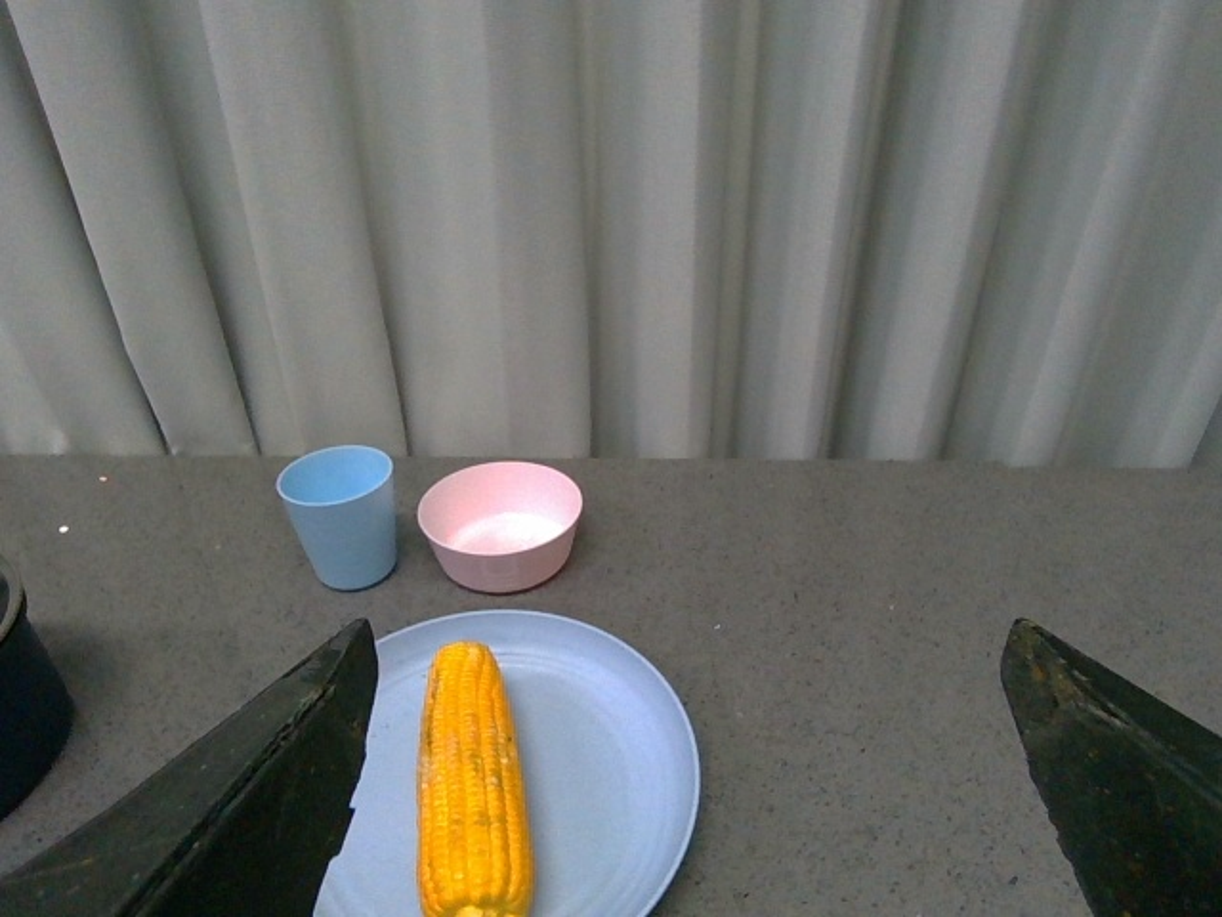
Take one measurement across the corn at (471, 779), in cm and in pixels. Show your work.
Physical span: about 4.9 cm
Endpoints: (417, 779), (522, 779)
Span in pixels = 522 - 417 = 105 px
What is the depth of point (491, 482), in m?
0.610
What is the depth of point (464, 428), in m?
0.708
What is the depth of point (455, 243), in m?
0.611
